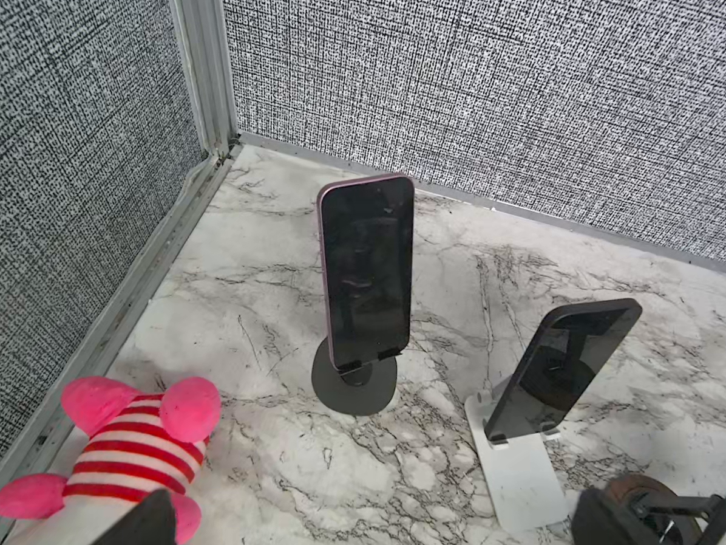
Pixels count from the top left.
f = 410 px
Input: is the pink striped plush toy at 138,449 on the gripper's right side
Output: no
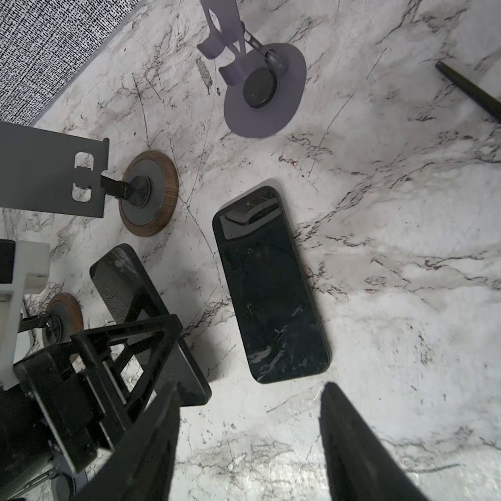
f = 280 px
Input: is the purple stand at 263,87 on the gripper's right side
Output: yes
